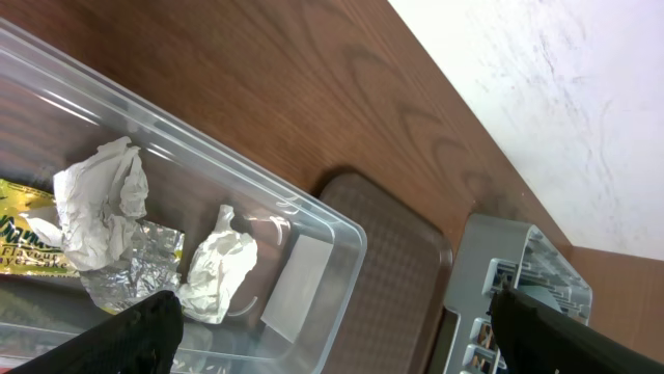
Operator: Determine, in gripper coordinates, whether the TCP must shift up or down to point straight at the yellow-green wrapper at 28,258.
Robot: down
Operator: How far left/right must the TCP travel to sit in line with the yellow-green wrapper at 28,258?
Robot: left by 197 mm
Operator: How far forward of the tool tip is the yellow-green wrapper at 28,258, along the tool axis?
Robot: 102 mm
